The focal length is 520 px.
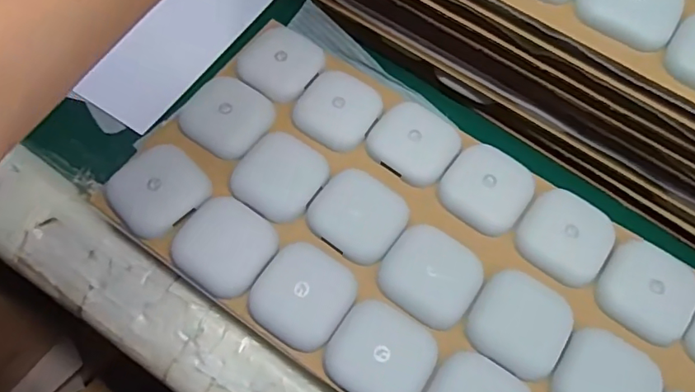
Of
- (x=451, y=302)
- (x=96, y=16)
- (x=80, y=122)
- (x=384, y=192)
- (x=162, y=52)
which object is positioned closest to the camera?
(x=96, y=16)

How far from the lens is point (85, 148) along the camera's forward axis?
1.469ft

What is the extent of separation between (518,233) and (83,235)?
0.34 meters

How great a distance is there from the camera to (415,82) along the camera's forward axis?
0.47 meters

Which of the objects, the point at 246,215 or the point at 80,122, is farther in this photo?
the point at 80,122

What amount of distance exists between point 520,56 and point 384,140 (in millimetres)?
119

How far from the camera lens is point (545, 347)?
35.3 centimetres

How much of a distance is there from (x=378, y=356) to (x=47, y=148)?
1.100ft

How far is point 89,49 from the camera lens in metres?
0.29

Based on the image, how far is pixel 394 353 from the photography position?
342 mm

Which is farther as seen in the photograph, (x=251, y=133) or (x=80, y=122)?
(x=80, y=122)

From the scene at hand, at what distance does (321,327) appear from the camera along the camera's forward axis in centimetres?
35.3

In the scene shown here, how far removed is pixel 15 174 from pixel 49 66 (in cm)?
20.4

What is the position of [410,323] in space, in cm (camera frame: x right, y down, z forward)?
(4.3, 8.7, 35.5)

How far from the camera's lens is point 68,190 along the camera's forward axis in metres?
0.43

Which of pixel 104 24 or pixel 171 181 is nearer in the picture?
pixel 104 24

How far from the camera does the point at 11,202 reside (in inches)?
16.58

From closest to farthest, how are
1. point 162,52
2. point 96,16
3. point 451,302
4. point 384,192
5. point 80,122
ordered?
point 96,16 → point 451,302 → point 384,192 → point 80,122 → point 162,52

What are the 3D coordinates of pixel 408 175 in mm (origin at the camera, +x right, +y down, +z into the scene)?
(47, -16, 403)

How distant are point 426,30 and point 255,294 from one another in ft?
0.83

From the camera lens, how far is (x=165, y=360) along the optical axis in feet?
1.24

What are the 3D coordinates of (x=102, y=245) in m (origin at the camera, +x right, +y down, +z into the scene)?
(-0.191, 0.039, 0.405)

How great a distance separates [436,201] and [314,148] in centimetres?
10.4
